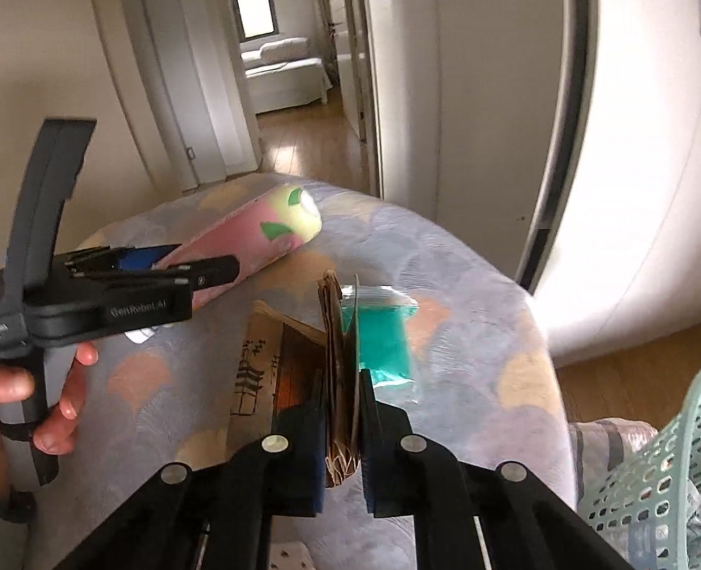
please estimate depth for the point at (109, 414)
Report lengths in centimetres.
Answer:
Approximately 17.7 centimetres
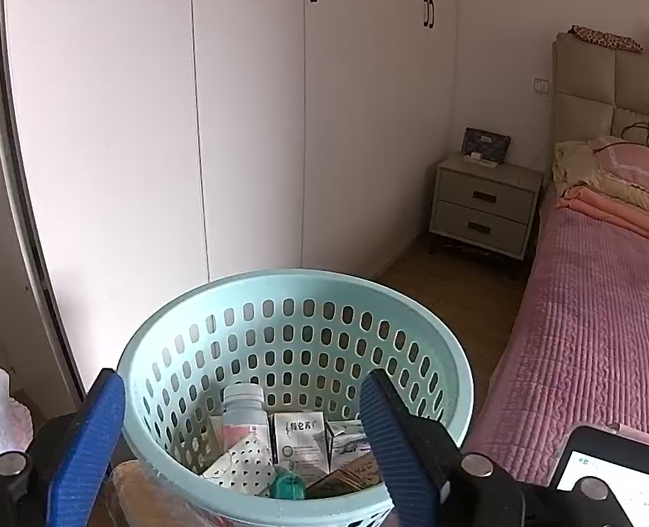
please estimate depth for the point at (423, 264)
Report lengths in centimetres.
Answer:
Approximately 192.1 centimetres
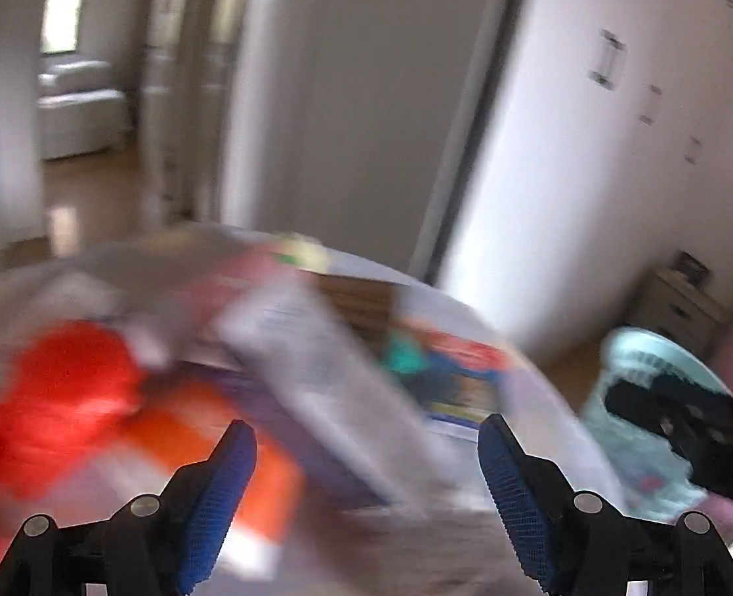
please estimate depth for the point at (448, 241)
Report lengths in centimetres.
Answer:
Approximately 67.9 centimetres
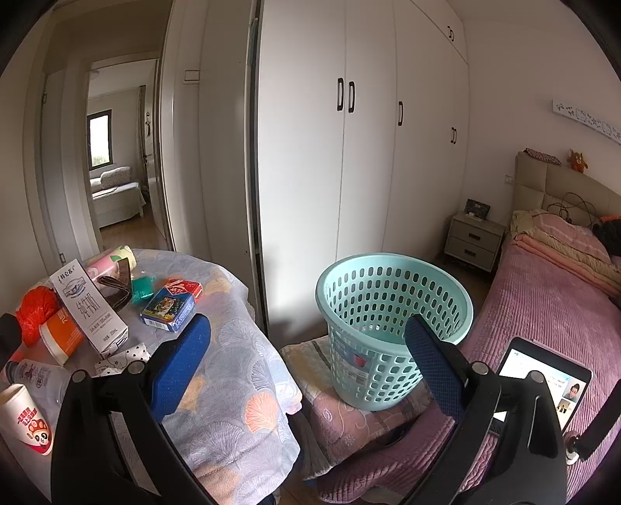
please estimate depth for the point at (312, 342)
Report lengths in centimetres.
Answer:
Approximately 58.4 centimetres
